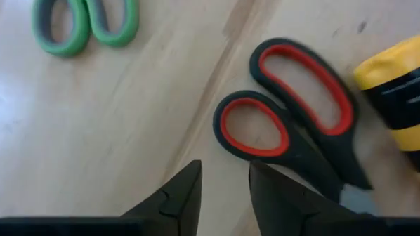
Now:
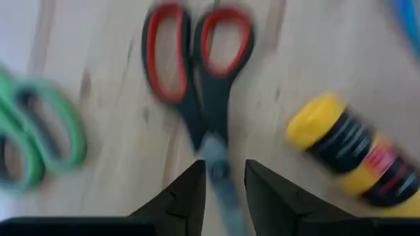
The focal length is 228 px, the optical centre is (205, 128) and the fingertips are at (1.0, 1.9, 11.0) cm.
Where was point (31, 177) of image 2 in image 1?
[74, 42]
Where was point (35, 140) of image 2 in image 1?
[88, 3]
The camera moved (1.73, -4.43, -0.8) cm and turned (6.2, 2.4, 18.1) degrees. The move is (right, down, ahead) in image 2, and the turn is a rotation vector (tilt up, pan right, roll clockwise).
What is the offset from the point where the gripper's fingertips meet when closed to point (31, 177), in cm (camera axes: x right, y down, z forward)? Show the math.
Match in image 1: (74, 42)
Lens distortion: small
Without the rotation = (74, 42) rotated by (-6.2, -2.4, -18.1) degrees = (48, 113)
Parallax in y = 113 - 177 = -64 px
Pixels from centre = 113 - 128 = -15 px
Depth = (focal length × move down - pixels from centre × move ahead) / parallax = (228 × (-4.43) - (-15) × (-0.8)) / (-64) = (-1010.04 - 12) / (-64) = -1022.04 / (-64) = 16.0 cm
Right of the camera ≈ -12.4 cm
Down from the camera ≈ 3.5 cm
From the fingertips = (right, down, depth) - fingertips = (-12.4, 3.5, 16.0) - (1.0, 1.9, 11.0) = (-13.4, 1.6, 5.0) cm
Between the fingers? no
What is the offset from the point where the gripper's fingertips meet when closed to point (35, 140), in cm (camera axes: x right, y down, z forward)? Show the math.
Match in image 1: (88, 3)
Lens distortion: small
Without the rotation = (88, 3) rotated by (-6.2, -2.4, -18.1) degrees = (52, 73)
Parallax in y = 73 - 140 = -67 px
Pixels from centre = 73 - 128 = -55 px
Depth = (focal length × move down - pixels from centre × move ahead) / parallax = (228 × (-4.43) - (-55) × (-0.8)) / (-67) = (-1010.04 - 44) / (-67) = -1054.04 / (-67) = 15.7 cm
Right of the camera ≈ -11.9 cm
Down from the camera ≈ 0.9 cm
From the fingertips = (right, down, depth) - fingertips = (-11.9, 0.9, 15.7) - (1.0, 1.9, 11.0) = (-12.9, -1.0, 4.7) cm
Between the fingers? no
